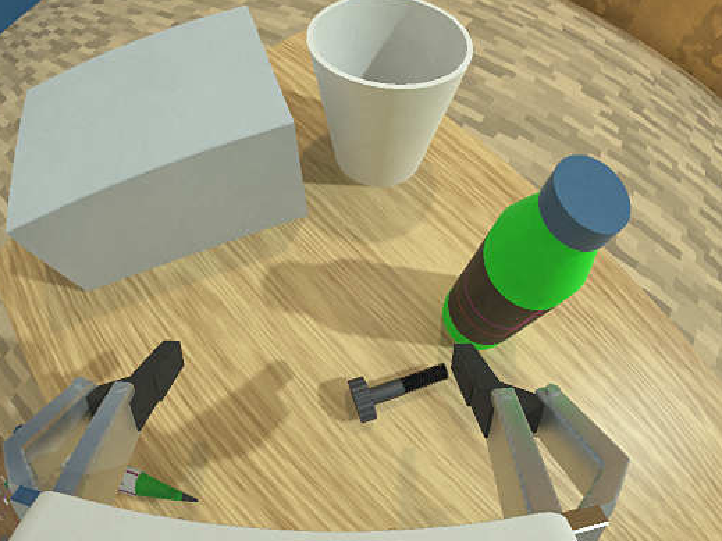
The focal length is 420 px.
Aligning the TCP with the bolt requires a shift to the right.
The gap from the gripper tips to the cup is around 20.0 cm.
The arm brings its fingertips to the box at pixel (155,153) by translating the gripper 7.8 cm left, 6.9 cm up and 6.1 cm forward.
To bring the tool in line with point (241,188), nudge it left.
Point (85,213) lies roughly 13.8 cm from the fingertips.
The alignment correction needed for the bottle in the tool frame is 7.7 cm right and 3.6 cm up.
